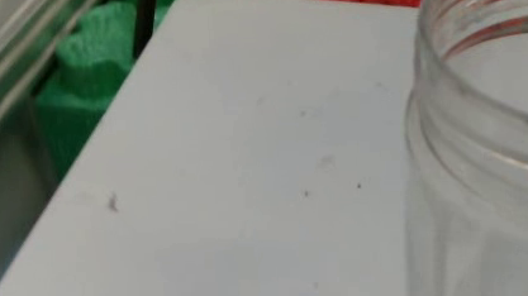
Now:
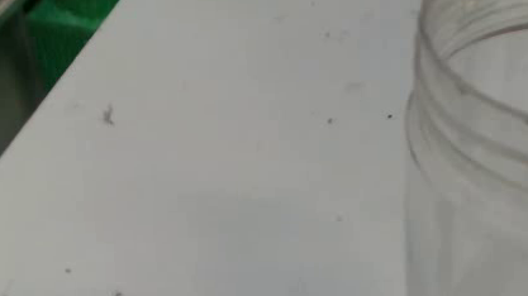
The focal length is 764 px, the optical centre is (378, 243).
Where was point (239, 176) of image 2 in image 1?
[229, 250]
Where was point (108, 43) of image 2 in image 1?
[109, 134]
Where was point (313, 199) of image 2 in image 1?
[294, 266]
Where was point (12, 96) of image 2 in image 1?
[24, 172]
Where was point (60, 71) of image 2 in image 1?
[67, 147]
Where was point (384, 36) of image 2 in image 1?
[354, 109]
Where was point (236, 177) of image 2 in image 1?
[226, 251]
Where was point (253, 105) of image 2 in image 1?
[240, 183]
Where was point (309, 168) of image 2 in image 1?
[290, 239]
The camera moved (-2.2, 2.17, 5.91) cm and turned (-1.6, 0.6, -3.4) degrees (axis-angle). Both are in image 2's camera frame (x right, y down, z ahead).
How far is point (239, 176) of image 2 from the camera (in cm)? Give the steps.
In image 1: (229, 250)
Lens distortion: small
Without the rotation = (229, 250) rotated by (1.6, -0.6, 3.4) degrees = (221, 220)
Parallax in y = 220 − 176 = 44 px
Pixels from centre = 220 − 243 = -23 px
Depth = (focal length × move down − pixels from centre × move ahead) ÷ parallax = (764 × 2.17 − (-23) × 5.91) ÷ 44 = (1657.88 − (-135.93)) ÷ 44 = 1793.81 ÷ 44 = 40.8 cm
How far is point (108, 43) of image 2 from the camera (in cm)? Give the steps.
In image 1: (109, 134)
Lens distortion: small
Without the rotation = (109, 134) rotated by (1.6, -0.6, 3.4) degrees = (106, 96)
Parallax in y = 96 − 43 = 53 px
Pixels from centre = 96 − 243 = -147 px
Depth = (focal length × move down − pixels from centre × move ahead) ÷ parallax = (764 × 2.17 − (-147) × 5.91) ÷ 53 = (1657.88 − (-868.77)) ÷ 53 = 2526.65 ÷ 53 = 47.7 cm
